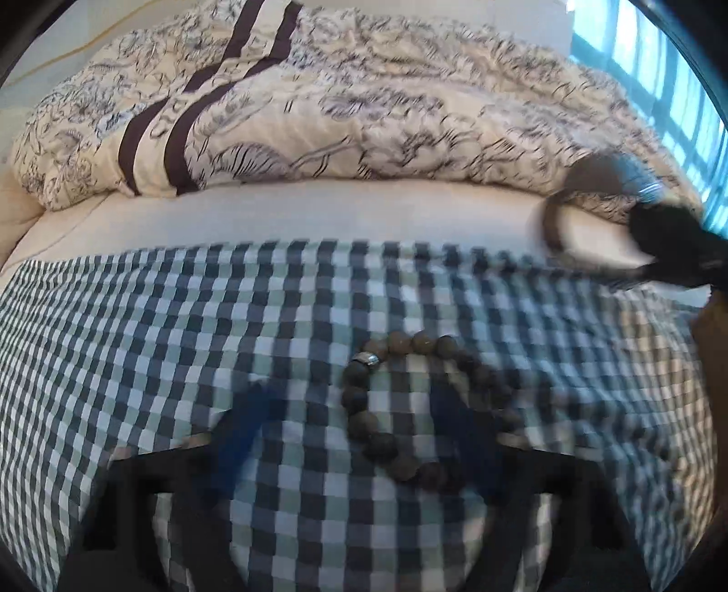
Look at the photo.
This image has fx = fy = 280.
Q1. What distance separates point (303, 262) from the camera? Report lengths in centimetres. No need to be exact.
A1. 16 centimeters.

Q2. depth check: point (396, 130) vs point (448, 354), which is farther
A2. Point (396, 130).

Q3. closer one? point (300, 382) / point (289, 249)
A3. Point (300, 382).

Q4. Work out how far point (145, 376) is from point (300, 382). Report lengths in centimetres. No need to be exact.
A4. 9 centimeters.

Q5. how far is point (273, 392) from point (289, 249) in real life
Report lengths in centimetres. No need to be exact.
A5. 9 centimeters.

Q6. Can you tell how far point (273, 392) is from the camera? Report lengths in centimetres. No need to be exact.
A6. 11 centimeters.

